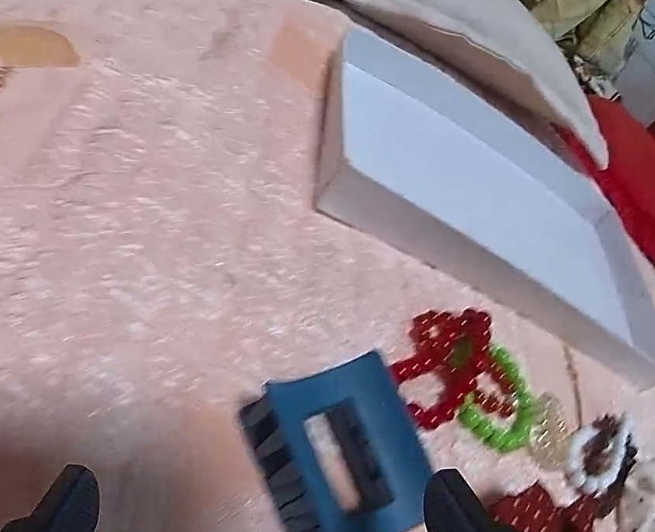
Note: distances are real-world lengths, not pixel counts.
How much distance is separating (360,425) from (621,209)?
58.5 cm

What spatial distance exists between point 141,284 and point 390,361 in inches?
4.32

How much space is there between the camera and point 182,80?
257 millimetres

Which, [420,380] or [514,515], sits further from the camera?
[420,380]

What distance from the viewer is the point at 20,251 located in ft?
0.492

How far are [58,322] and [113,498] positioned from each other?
0.205 feet

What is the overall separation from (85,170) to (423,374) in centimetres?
17.4

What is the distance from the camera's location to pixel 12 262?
0.479ft

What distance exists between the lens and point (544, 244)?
36.4 cm

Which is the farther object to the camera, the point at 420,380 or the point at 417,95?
the point at 417,95

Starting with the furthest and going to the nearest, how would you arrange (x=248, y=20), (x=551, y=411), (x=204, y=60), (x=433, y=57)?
(x=433, y=57) > (x=248, y=20) > (x=204, y=60) > (x=551, y=411)

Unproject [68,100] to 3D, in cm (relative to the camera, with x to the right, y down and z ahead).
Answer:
(-12.5, -9.0, 20.8)

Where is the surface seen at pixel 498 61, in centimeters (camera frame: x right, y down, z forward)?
(18.5, -22.3, 46.0)

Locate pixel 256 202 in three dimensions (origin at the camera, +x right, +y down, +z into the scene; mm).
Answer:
(-33, -30, 223)

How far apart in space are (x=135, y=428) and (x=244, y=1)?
1.200ft

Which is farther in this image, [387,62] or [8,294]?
[387,62]

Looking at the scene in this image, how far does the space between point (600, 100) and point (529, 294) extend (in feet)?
2.024

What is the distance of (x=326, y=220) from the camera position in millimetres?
241

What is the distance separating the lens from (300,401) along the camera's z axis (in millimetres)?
147

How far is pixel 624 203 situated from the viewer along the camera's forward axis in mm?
569

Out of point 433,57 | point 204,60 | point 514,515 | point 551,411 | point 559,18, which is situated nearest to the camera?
point 514,515

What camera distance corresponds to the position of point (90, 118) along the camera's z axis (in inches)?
8.14

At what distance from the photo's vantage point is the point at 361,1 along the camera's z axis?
0.436m
